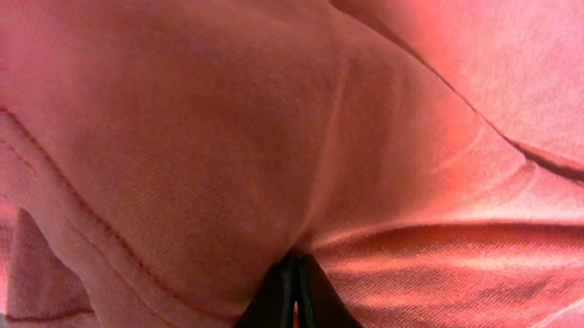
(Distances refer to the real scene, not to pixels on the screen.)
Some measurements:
(1) How far does the point at (474, 98) sit from the point at (112, 122)? Tell me briefly.
Solution: Looks like 12.2 cm.
(2) Camera distance of the point at (536, 139)? Tell me briefly.
Solution: Looks like 10.9 cm.
(3) What's the camera depth reading for the point at (422, 313)? Tell me briefly.
Solution: About 10.7 cm from the camera.
(4) Camera distance of the point at (283, 262)? Tell me briefly.
Solution: It's 8.5 cm away.
(5) is the point at (265, 307) behind the point at (112, 122) depth-wise
Answer yes or no.
Solution: no
(6) Which is farther out, the point at (474, 98) or the point at (164, 149)? Tell me briefly.
Solution: My answer is the point at (474, 98).
